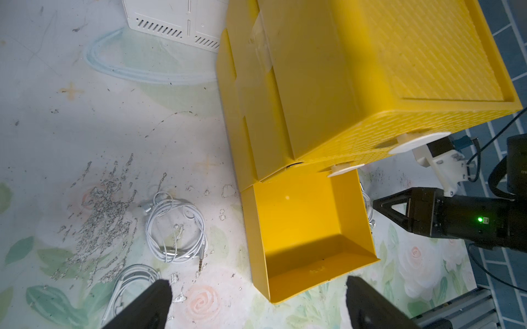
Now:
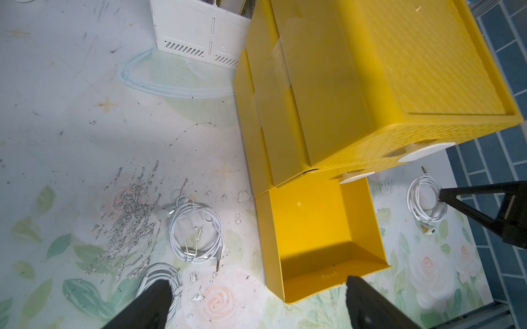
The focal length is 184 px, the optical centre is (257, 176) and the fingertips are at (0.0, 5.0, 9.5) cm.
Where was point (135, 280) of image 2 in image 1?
[109, 283]
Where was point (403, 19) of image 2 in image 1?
out of view
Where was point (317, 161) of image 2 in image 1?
[301, 154]
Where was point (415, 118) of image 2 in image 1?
[409, 104]
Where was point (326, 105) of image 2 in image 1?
[310, 89]
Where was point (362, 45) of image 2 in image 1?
[349, 15]
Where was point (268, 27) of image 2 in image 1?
[248, 1]
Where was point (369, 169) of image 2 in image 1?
[359, 160]
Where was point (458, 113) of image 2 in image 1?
[456, 99]
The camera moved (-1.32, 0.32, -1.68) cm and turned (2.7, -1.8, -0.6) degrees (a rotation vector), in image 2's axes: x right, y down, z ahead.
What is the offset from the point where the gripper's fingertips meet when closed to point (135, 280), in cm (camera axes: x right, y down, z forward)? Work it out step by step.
In image 1: (109, 283)
Lens distortion: small
Without the rotation = (109, 283) rotated by (-2.7, 1.8, 0.6) degrees = (113, 291)
Disparity in x = 113 − 135 = -22 px
Pixels from centre = 113 − 257 = -144 px
Depth = (focal length × move right − pixels from centre × move ahead) / disparity = (184 × (-1.32) − (-144) × (-1.68)) / (-22) = (-242.88 − 241.92) / (-22) = -484.8 / (-22) = 22.0 cm
Right of the camera ≈ -14.6 cm
Down from the camera ≈ 11.6 cm
Offset = (right, down, depth) − fingertips = (-14.6, 11.6, 22.0) − (0.0, 5.0, 9.5) = (-14.6, 6.6, 12.5) cm
Is that point where the fingertips would close? no
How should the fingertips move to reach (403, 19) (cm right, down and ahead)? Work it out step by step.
In image 1: out of view, so can't triangulate
Depth ≈ 13.5 cm
Right of the camera ≈ 10.7 cm
Down from the camera ≈ -10.8 cm
Offset = (right, down, depth) − fingertips = (10.7, -10.8, 13.5) − (0.0, 5.0, 9.5) = (10.7, -15.8, 4.0) cm
Is that point where the fingertips would close? no
